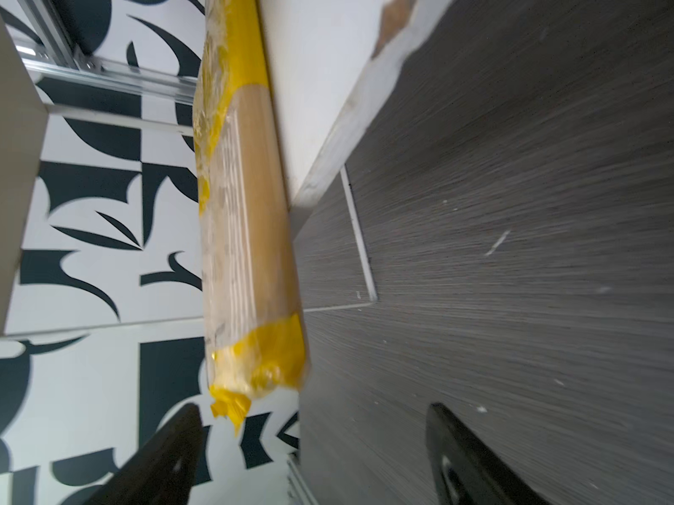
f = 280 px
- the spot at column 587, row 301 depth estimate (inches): 7
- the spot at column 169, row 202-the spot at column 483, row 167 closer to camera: spot at column 483, row 167
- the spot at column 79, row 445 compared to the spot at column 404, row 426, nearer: spot at column 404, row 426
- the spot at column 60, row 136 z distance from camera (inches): 18
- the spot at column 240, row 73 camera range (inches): 5
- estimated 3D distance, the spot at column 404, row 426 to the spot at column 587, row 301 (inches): 8
